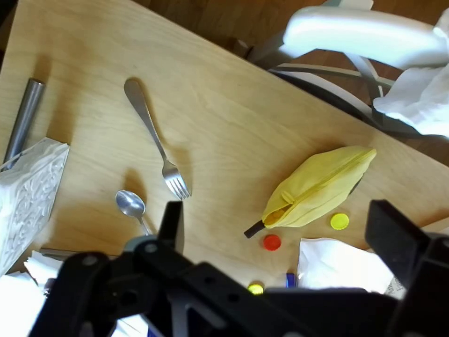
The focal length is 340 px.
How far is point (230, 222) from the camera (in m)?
0.607
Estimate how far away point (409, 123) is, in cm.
40.9
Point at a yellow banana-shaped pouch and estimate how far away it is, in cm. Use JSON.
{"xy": [319, 187], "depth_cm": 53.4}
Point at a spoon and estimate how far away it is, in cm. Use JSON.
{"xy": [130, 203], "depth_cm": 57.0}
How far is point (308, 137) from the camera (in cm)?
55.0
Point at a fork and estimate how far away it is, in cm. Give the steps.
Location: (152, 136)
Opposite edges: (128, 79), (183, 199)
Size in pixels = √((183 - 128)² + (199 - 79)²) = 132 px
Physical size ≈ 21.3 cm
Depth = focal length × physical size / size in pixels = 340 × 21.3 / 132 = 54.9 cm
